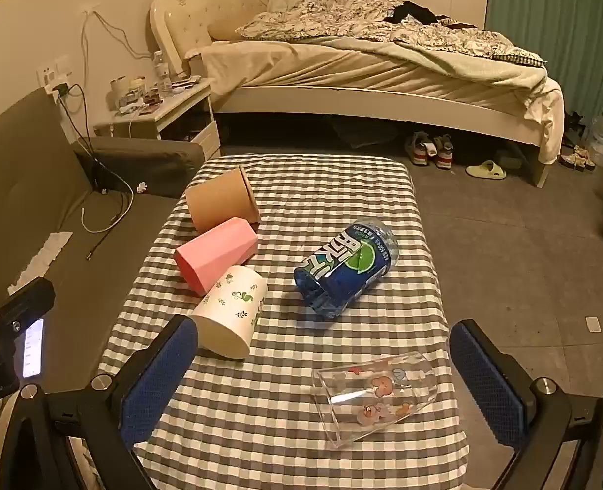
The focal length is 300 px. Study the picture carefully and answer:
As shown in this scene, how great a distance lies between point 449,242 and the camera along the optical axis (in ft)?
3.502

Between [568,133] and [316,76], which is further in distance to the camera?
[568,133]

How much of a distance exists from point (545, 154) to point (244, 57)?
157.0cm

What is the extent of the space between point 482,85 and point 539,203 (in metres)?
0.673

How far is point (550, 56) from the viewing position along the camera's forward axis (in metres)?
1.717

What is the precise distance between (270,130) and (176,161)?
109.1 centimetres

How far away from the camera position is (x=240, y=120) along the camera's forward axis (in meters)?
1.737

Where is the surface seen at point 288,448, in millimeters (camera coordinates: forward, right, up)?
(231, -15, -185)

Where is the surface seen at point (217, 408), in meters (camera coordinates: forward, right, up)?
(0.261, -0.085, -0.161)

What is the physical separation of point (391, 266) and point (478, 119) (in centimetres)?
123.7

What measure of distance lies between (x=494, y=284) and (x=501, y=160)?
0.877 meters

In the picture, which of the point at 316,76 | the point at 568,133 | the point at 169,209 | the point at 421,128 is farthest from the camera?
the point at 568,133

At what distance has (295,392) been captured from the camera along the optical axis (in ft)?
0.891

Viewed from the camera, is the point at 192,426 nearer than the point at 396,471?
No

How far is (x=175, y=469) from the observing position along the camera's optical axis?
212 millimetres

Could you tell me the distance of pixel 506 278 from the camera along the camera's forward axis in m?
0.923

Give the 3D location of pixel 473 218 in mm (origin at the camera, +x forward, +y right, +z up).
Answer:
(1147, 735, 107)

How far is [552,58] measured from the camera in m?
1.719

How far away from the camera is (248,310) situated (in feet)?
0.939

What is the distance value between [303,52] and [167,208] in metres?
0.926

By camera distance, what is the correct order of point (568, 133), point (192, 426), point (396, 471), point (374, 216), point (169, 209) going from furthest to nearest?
1. point (568, 133)
2. point (169, 209)
3. point (374, 216)
4. point (192, 426)
5. point (396, 471)

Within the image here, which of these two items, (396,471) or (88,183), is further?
(88,183)

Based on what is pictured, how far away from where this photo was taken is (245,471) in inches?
8.49
